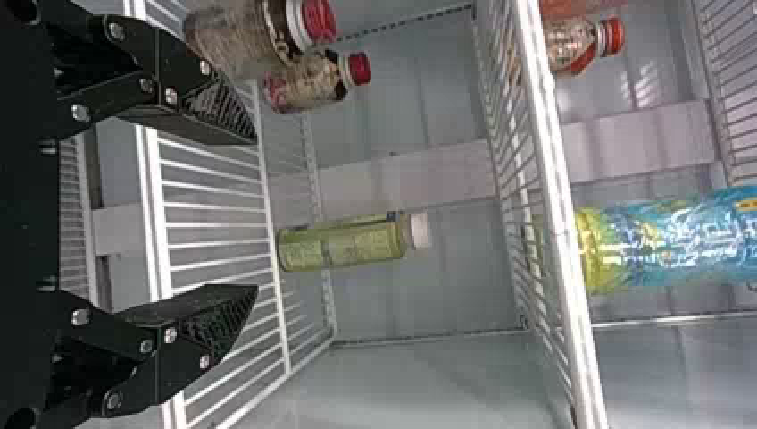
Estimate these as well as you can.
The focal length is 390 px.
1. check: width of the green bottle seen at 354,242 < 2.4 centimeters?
no
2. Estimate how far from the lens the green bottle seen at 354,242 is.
42.9 centimeters
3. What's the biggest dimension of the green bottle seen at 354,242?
17.0 centimeters
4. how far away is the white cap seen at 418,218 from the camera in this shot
42.9 centimeters
